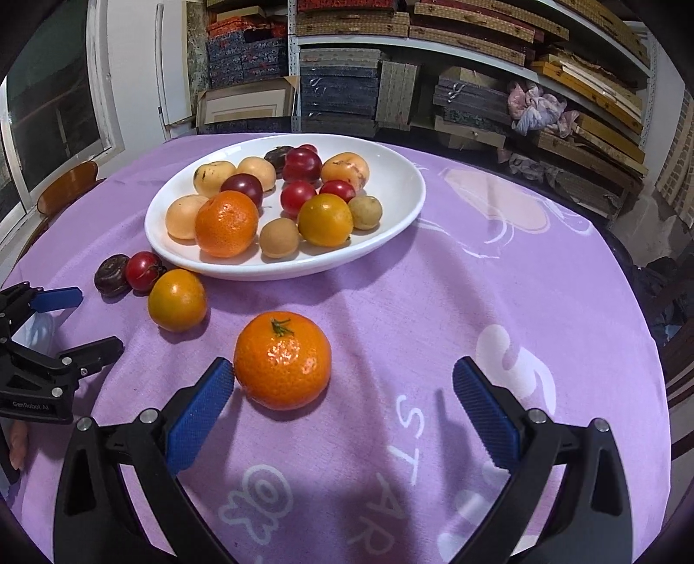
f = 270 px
The direct distance between the mandarin at pixel x=282, y=360 and the spot at x=398, y=241 works out to 6 inches.
Along the camera's viewing axis, the yellow-orange fruit at pixel x=177, y=300 is 5 inches out.
Comparing how far the white oval plate at pixel x=404, y=182 and the mandarin at pixel x=282, y=360 are from the camera, the farther is the white oval plate.
Measured from the camera, the spot at x=398, y=241 sits behind the red tomato at pixel x=143, y=270 by 2 inches.
The spot at x=305, y=104 has a depth from the camera of 46 inches.
The estimated depth of the spot at x=340, y=297 from the camera is 7 inches.
Straight-line distance, the yellow-orange fruit at pixel x=177, y=300 to the white oval plate at pixel x=404, y=182: 8 inches.
